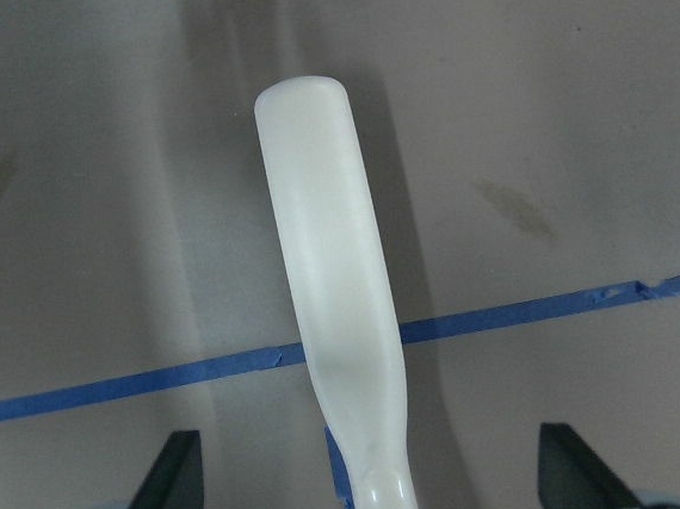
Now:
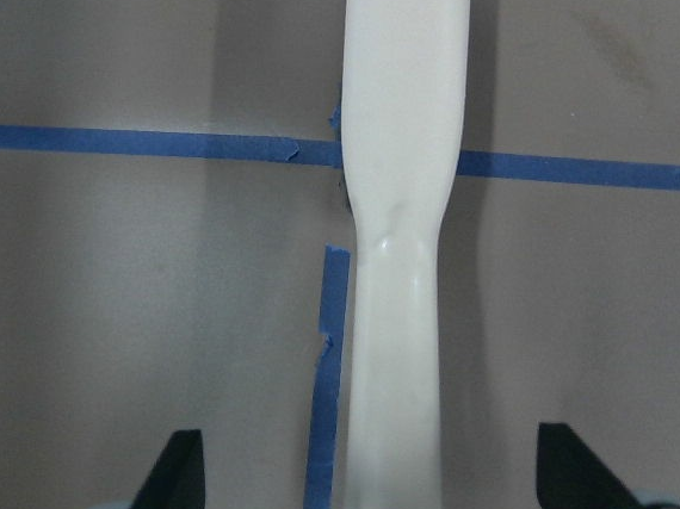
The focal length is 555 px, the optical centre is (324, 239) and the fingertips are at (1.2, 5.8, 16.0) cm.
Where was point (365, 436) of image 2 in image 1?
out of view
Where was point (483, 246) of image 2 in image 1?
[447, 398]
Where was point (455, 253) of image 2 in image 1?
[424, 408]
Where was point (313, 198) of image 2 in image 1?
[303, 392]
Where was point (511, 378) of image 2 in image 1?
[497, 500]
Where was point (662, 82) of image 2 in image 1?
[558, 224]
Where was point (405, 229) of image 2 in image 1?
[382, 467]
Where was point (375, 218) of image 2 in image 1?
[357, 459]
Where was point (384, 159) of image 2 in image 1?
[353, 408]
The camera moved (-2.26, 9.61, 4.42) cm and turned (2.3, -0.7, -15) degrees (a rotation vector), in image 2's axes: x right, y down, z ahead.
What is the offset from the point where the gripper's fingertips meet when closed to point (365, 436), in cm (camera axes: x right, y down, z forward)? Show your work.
In image 1: out of view, so can't triangulate
Estimated depth ≈ 16.5 cm
Right of the camera = (x - centre x) × depth / focal length = (365 - 324) × 16.5 / 555 = 1.2 cm
Down from the camera = (y - centre y) × depth / focal length = (436 - 239) × 16.5 / 555 = 5.9 cm
Offset = (right, down, depth) - fingertips = (1.2, 5.9, 16.5) - (1.2, 5.8, 16.0) = (0.0, 0.1, 0.5) cm
Is that point where the fingertips would close? yes
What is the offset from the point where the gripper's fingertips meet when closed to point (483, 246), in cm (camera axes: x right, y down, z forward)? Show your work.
In image 1: (447, 398)
Lens distortion: small
With the camera's turn undone = (447, 398) rotated by (-2.3, 0.7, 15) degrees = (407, 450)
Disparity in y = 450 - 246 = 204 px
Pixels from centre = 450 - 239 = 211 px
Depth = (focal length × move down - pixels from centre × move ahead) / disparity = (555 × 9.61 - 211 × 4.42) / 204 = (5333.55 - 932.62) / 204 = 4400.93 / 204 = 21.6 cm
Right of the camera = (x - centre x) × depth / focal length = (483 - 324) × 21.6 / 555 = 6.2 cm
Down from the camera = (y - centre y) × depth / focal length = (246 - 239) × 21.6 / 555 = 0.3 cm
Offset = (right, down, depth) - fingertips = (6.2, 0.3, 21.6) - (1.2, 5.8, 16.0) = (5.0, -5.5, 5.6) cm
Is that point where the fingertips would close? no
